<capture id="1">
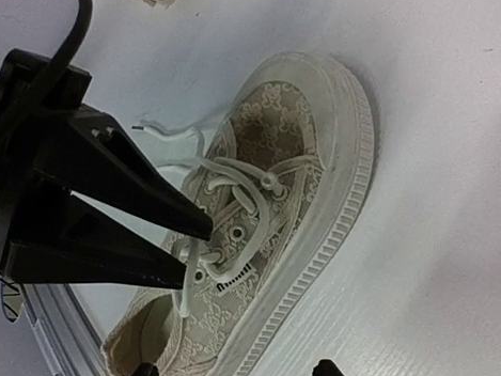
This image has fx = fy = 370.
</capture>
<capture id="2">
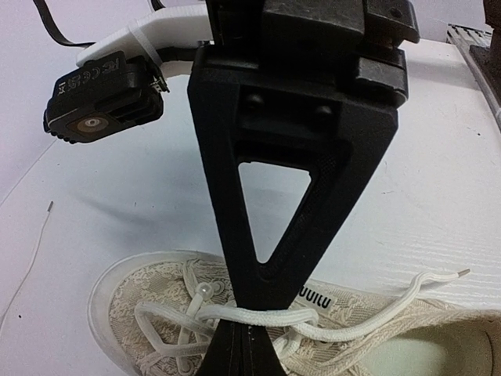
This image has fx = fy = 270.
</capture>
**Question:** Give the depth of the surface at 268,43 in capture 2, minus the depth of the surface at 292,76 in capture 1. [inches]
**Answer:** -5.4 inches

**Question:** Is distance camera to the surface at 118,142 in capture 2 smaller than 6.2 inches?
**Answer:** No

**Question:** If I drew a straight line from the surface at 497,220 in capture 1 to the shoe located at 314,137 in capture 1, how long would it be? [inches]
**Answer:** 4.4 inches

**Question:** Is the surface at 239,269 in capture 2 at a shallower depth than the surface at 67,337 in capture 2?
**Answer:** Yes

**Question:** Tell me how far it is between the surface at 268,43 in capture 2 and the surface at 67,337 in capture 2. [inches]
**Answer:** 10.2 inches

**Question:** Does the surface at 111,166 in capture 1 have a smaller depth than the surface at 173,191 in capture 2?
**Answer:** Yes

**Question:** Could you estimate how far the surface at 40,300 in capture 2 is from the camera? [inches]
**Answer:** 7.9 inches

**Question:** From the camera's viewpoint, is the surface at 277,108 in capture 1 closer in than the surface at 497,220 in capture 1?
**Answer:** No

